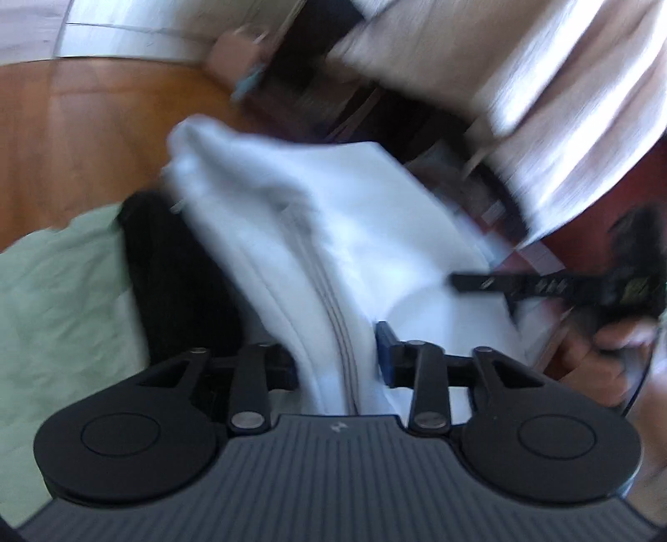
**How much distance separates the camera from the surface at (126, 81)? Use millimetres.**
Maybe 665 millimetres.

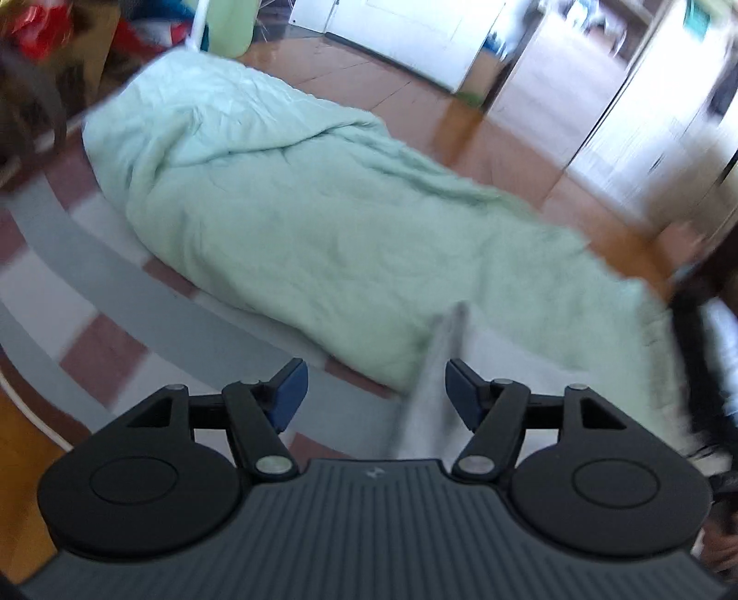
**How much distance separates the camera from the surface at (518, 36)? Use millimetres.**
Maybe 1065 millimetres.

